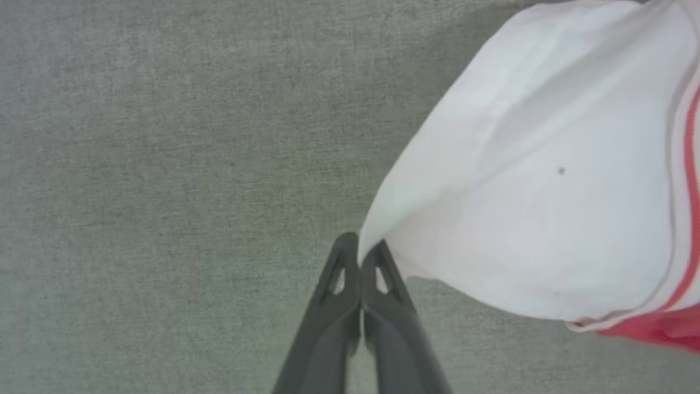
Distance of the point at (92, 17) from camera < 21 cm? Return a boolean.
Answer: True
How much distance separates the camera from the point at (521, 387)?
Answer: 16.8 cm from the camera.
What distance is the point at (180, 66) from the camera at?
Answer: 15.6 cm or so.
